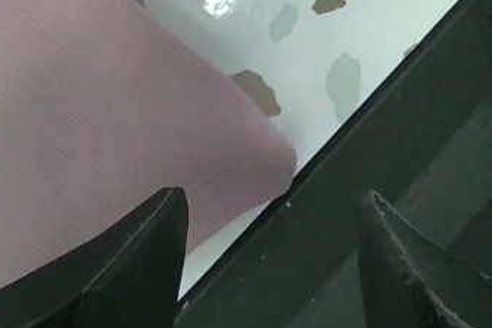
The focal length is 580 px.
What is the forward (approach-axis) distance from the jaw tips to the pink cloth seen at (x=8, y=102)? Use a full sentence.
For the fingertips to be even with the pink cloth, the arm must advance 0.021 meters.
Horizontal alignment with the pink cloth requires moving which way, left or right? Use a full sentence.
With the gripper as reference, the pink cloth sits to the left.
